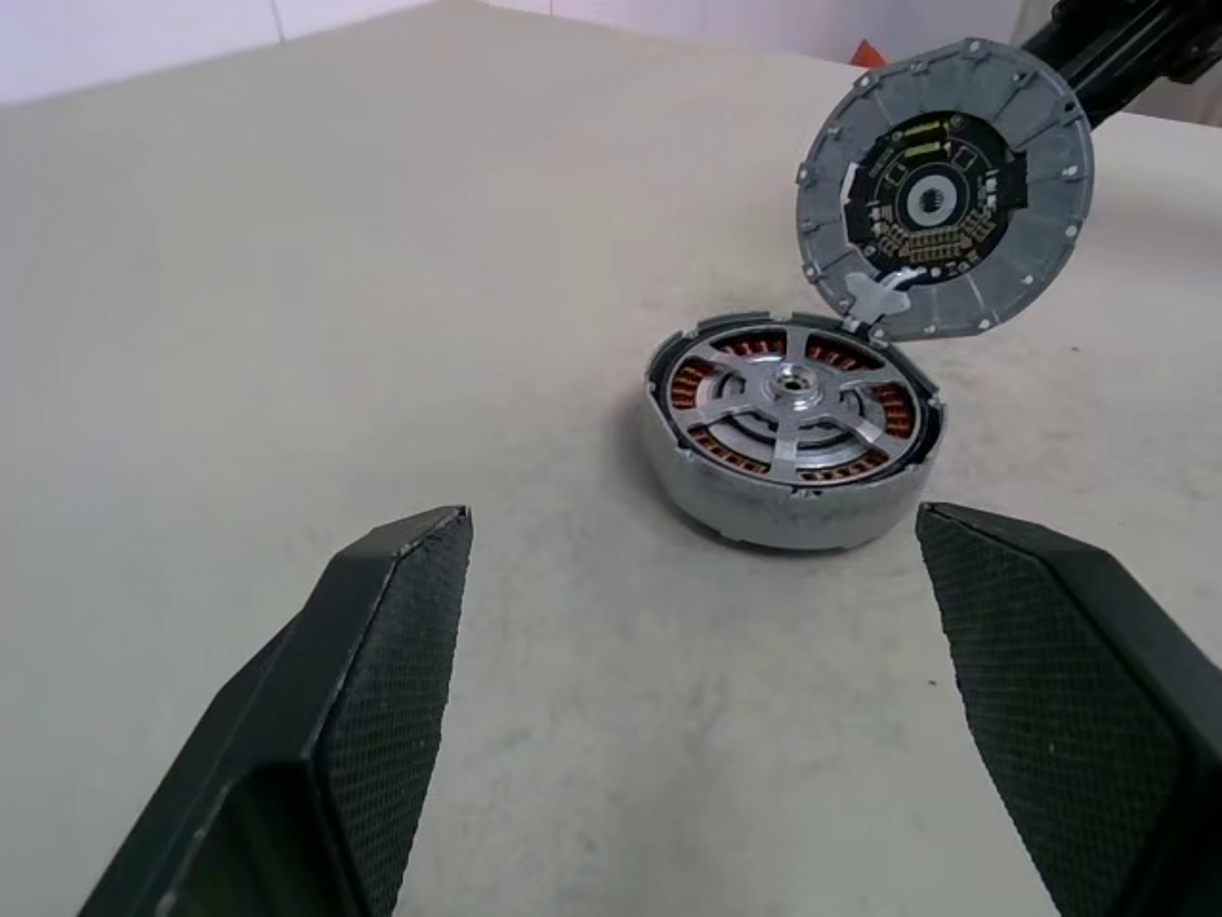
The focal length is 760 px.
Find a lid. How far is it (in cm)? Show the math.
Position in the image: (948, 176)
Edge pixels: (800, 189), (1091, 189)
Apparent size = 1091 − 800 = 291 px
Actual size ≈ 7.7 cm
Depth = focal length × actual size / apparent size = 760 × 7.7 / 291 = 20.1 cm
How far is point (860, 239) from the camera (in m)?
0.231
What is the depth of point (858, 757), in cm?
16.6
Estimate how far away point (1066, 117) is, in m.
0.184
